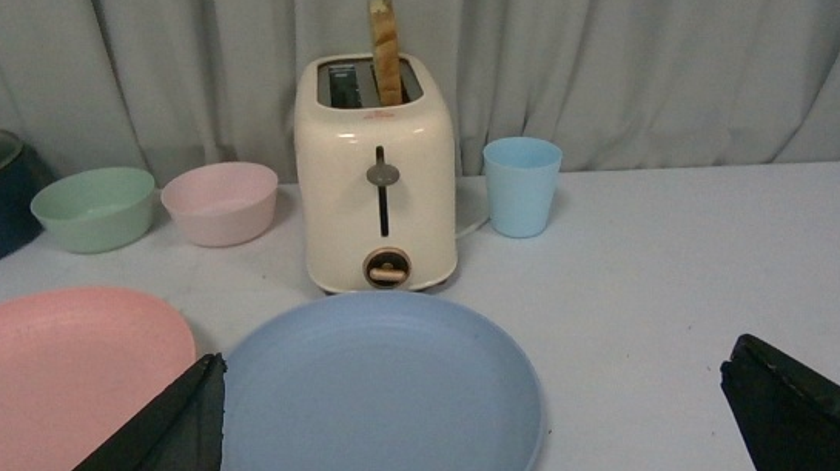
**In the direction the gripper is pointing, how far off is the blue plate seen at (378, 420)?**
215 mm

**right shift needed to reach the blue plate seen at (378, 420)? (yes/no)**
No

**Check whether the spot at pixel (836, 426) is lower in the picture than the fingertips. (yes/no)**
Yes

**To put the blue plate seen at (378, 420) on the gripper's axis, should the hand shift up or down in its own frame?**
Down

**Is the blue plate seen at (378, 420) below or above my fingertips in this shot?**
Below

